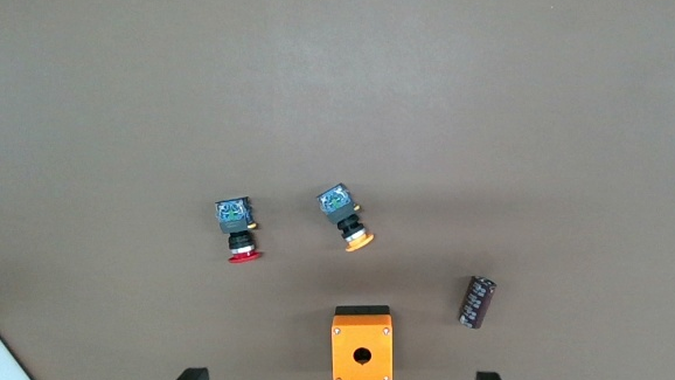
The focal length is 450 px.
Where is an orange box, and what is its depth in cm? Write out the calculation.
Position in the image: (362, 332)
Edges: (332, 346), (391, 346)
Size in pixels = 391 - 332 = 59 px
Real size: about 7.2 cm
Distance = focal length * real size / size in pixels = 450 * 7.2 / 59 = 54.9 cm
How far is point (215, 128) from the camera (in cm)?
54.6
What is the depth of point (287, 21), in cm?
52.2
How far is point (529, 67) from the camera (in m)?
0.539
